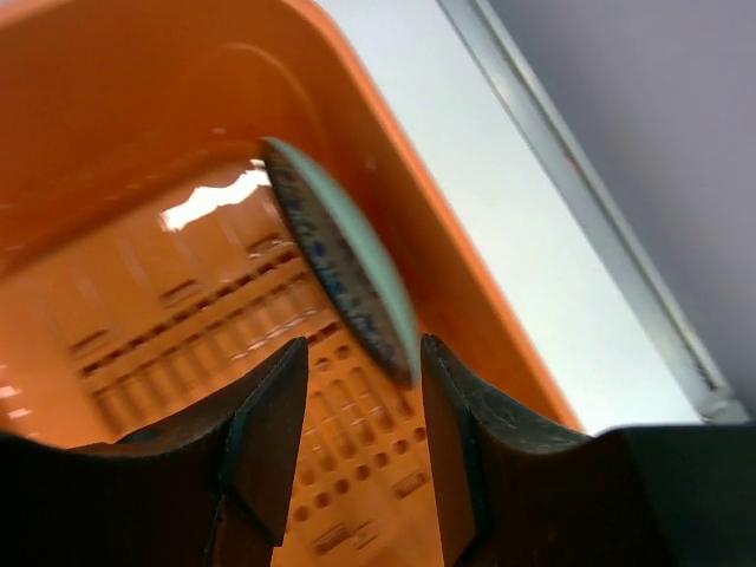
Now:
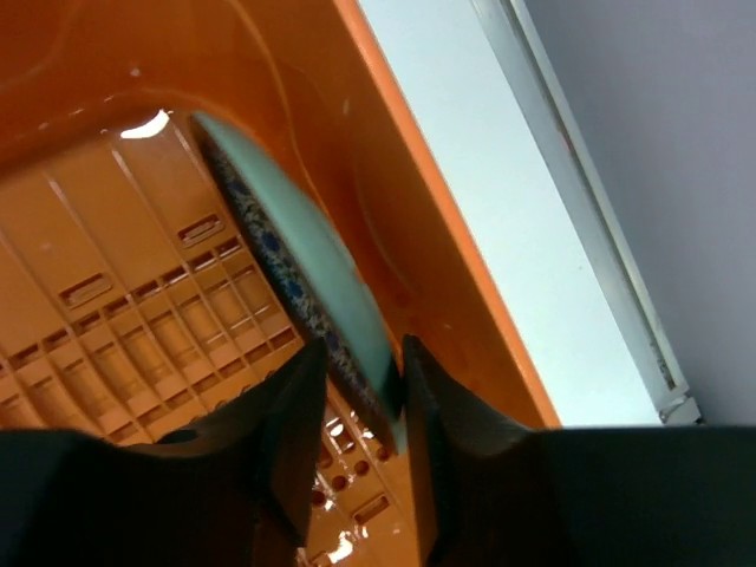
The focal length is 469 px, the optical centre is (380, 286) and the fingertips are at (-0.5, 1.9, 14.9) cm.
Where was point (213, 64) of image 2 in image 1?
[273, 119]
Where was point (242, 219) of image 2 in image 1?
[296, 231]
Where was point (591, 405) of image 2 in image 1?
[623, 402]
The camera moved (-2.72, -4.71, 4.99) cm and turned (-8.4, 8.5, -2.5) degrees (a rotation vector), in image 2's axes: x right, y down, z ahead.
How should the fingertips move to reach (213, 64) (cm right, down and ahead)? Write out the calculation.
Same point in image 1: (273, 119)
Lens distortion: small
Without the rotation = (273, 119) rotated by (8.4, -8.5, 2.5) degrees = (196, 19)
Parallax in y = 19 - 64 = -45 px
Pixels from centre = 19 - 286 = -267 px
Depth = (focal length * move down - pixels from centre * move ahead) / parallax = (469 * (-4.71) - (-267) * 4.99) / (-45) = (-2208.99 - (-1332.33)) / (-45) = -876.66 / (-45) = 19.5 cm
Right of the camera ≈ -7.1 cm
Down from the camera ≈ -9.4 cm
From the fingertips = (right, down, depth) - fingertips = (-7.1, -9.4, 19.5) - (-0.5, 1.9, 14.9) = (-6.6, -11.3, 4.6) cm
Between the fingers? no
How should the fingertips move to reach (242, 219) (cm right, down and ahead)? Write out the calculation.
Same point in image 1: (296, 231)
Lens distortion: small
Without the rotation = (296, 231) rotated by (8.4, -8.5, 2.5) degrees = (222, 150)
Parallax in y = 150 - 219 = -69 px
Pixels from centre = 150 - 286 = -136 px
Depth = (focal length * move down - pixels from centre * move ahead) / parallax = (469 * (-4.71) - (-136) * 4.99) / (-69) = (-2208.99 - (-678.64)) / (-69) = -1530.35 / (-69) = 22.2 cm
Right of the camera = (x - centre x) * depth / focal length = (242 - 380) * 22.2 / 469 = -6.5 cm
Down from the camera = (y - centre y) * depth / focal length = (219 - 286) * 22.2 / 469 = -3.2 cm
From the fingertips = (right, down, depth) - fingertips = (-6.5, -3.2, 22.2) - (-0.5, 1.9, 14.9) = (-6.0, -5.1, 7.3) cm
Between the fingers? no
